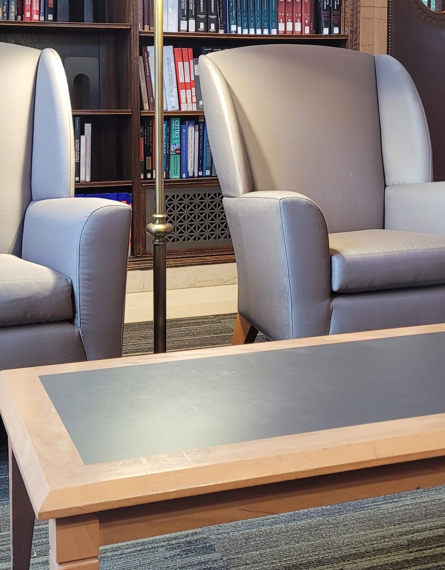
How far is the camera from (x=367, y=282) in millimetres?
2134

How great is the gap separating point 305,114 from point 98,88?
1.43 m

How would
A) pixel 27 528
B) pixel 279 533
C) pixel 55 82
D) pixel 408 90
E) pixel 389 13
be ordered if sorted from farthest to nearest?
pixel 389 13
pixel 408 90
pixel 55 82
pixel 279 533
pixel 27 528

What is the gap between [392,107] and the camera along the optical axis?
9.02ft

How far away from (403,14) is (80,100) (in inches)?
72.7

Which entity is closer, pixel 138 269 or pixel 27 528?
pixel 27 528

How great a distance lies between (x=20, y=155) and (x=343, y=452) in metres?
1.59

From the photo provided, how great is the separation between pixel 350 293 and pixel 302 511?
0.64 meters

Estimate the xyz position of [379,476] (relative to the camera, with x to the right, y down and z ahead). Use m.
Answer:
(0.19, 0.23, 1.05)

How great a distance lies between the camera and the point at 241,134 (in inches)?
96.2

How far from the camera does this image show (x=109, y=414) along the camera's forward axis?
3.74 feet

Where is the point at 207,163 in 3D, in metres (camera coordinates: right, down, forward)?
(-0.07, -0.55, 3.72)

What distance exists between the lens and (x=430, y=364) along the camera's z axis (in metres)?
1.38

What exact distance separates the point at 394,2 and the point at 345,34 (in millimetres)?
709

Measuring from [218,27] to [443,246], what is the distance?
1855mm

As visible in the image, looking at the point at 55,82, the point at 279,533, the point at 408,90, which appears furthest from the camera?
the point at 408,90

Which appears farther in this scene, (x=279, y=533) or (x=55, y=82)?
(x=55, y=82)

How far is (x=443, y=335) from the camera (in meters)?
1.58

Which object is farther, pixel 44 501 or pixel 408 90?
pixel 408 90

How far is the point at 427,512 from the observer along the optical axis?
1678 millimetres

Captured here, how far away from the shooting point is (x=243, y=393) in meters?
1.24

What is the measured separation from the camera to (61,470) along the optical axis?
0.96m

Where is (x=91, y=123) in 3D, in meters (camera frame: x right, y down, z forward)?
(-0.60, -0.74, 3.70)
